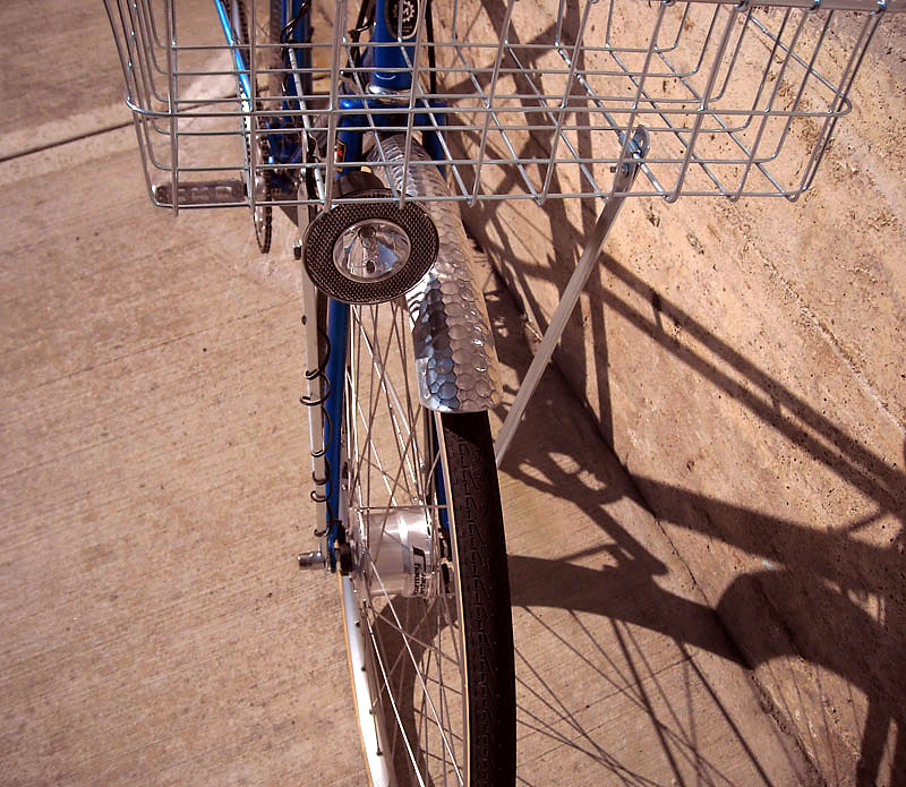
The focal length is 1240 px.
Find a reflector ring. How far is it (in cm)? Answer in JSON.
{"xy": [355, 215], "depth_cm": 75.2}
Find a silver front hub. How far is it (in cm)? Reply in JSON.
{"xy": [400, 554], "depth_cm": 106.3}
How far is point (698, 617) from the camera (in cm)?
128.2
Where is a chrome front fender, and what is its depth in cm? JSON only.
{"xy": [444, 299], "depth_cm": 86.0}
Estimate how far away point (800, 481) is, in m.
1.096
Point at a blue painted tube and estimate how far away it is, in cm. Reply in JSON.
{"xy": [334, 415], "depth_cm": 107.7}
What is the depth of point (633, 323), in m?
1.289
